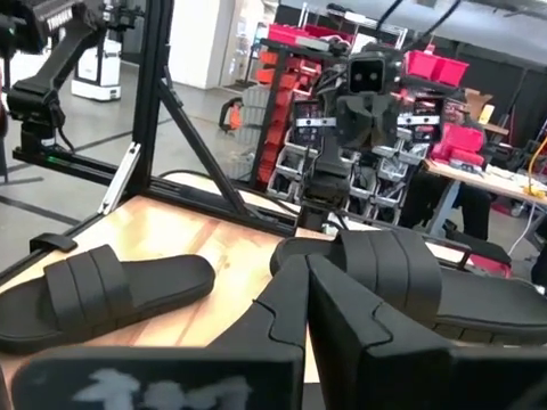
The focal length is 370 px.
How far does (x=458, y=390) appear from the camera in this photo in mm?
35

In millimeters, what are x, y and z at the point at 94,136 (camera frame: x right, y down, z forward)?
(-1506, -577, 3044)

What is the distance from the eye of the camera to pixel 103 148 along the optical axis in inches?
112.81

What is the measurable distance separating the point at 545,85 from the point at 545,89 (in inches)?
1.25

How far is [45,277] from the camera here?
42.6cm

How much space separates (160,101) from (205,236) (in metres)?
0.266

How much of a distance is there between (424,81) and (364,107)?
5.910 feet

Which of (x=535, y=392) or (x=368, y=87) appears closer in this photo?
(x=535, y=392)

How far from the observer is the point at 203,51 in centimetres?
470.6

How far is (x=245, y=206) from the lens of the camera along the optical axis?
2.386ft

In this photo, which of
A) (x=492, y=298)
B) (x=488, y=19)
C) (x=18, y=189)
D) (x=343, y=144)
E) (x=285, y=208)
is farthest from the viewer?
(x=488, y=19)

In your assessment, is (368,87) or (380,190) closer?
(368,87)

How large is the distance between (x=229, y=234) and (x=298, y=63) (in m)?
1.894

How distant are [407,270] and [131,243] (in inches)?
17.55

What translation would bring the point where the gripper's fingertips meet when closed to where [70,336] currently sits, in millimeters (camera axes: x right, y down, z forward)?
(-221, 118, 266)

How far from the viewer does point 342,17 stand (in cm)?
349.4

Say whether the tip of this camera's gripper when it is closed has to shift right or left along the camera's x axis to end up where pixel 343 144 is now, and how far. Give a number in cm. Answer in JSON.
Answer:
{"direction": "right", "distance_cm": 7.7}

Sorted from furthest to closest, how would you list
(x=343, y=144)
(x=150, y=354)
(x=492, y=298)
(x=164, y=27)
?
(x=164, y=27)
(x=343, y=144)
(x=492, y=298)
(x=150, y=354)

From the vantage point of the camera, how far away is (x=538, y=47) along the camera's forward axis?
3.811 meters

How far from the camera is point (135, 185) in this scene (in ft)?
2.356

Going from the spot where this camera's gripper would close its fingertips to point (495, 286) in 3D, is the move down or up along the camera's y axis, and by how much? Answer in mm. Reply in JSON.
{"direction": "down", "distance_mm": 55}

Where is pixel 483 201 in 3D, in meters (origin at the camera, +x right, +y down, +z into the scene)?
(1.308, -0.025, 2.295)

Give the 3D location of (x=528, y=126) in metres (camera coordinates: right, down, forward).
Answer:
(2.476, -0.760, 3.583)

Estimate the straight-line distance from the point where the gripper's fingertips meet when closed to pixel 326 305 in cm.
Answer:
3.0

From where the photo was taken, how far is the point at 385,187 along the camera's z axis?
7.431 ft

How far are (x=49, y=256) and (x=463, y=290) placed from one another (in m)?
0.511

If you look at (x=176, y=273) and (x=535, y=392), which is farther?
(x=176, y=273)
